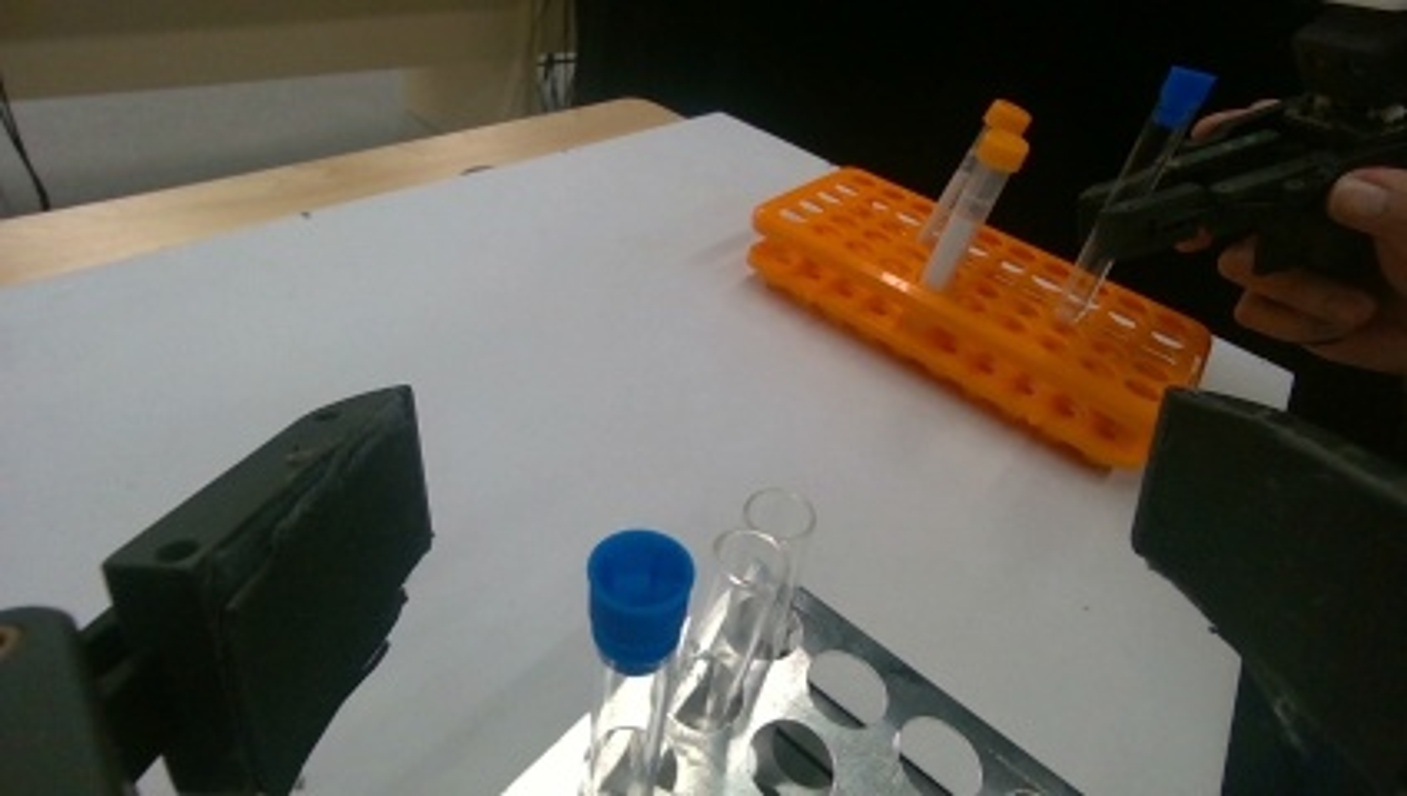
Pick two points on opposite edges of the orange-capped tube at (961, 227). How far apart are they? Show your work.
Real size ≈ 8.1 cm
Endpoints: (932, 287), (1009, 133)
Size in pixels = √((1009 - 932)² + (287 - 133)²) = 172 px
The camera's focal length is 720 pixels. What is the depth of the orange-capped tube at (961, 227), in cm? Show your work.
Depth = focal length · real size / size in pixels = 720 · 8.1 / 172 = 33.9 cm
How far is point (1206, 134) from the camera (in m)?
0.33
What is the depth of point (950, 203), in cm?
40.1
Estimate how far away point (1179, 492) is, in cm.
8.4
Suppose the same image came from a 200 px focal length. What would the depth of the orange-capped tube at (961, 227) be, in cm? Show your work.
Depth = focal length · real size / size in pixels = 200 · 8.1 / 172 = 9.4 cm
